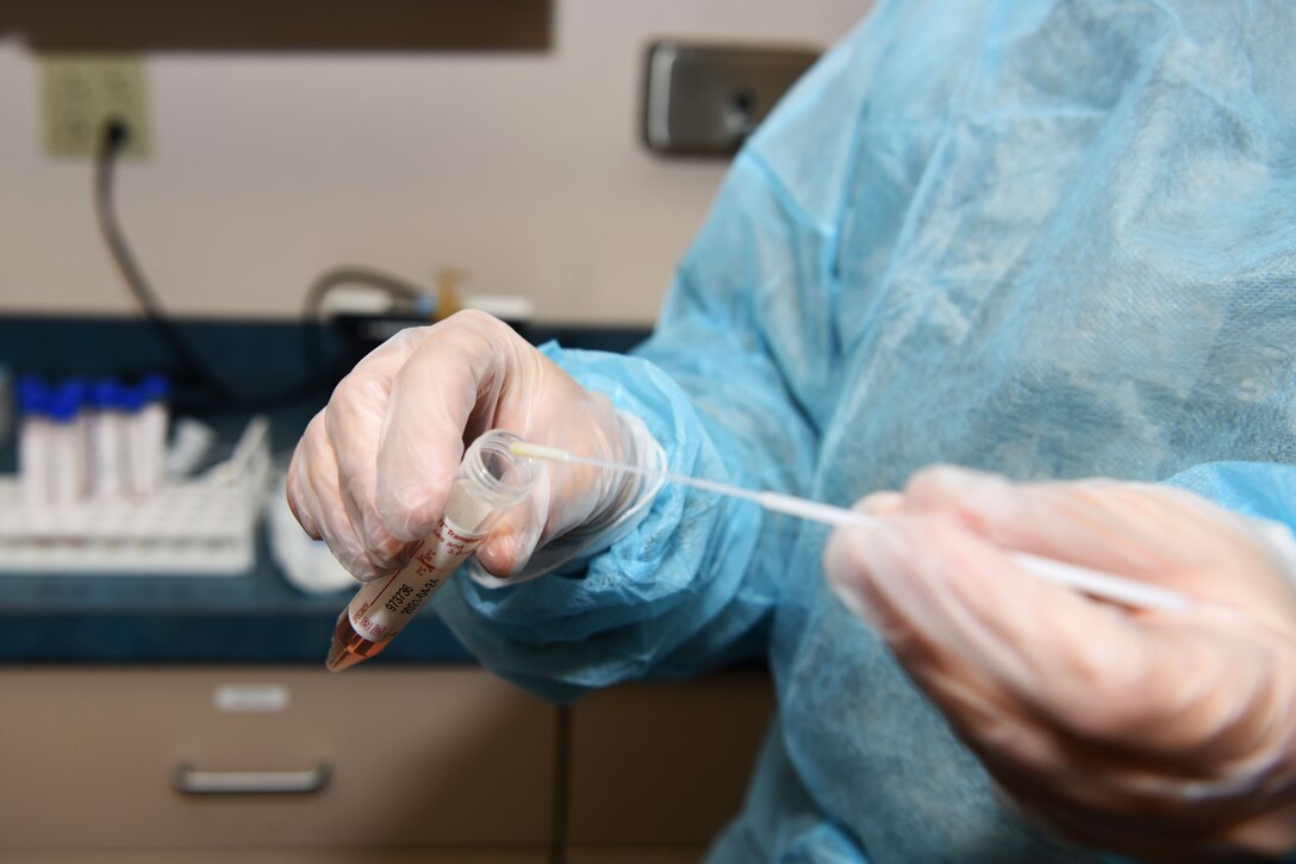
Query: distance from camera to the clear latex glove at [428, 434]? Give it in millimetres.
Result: 409 millimeters
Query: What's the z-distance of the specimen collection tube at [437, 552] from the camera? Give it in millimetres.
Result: 418 millimeters
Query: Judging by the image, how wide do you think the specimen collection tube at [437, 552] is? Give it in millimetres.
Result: 13 millimeters
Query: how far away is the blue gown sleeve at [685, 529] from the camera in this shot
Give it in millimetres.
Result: 497 millimeters
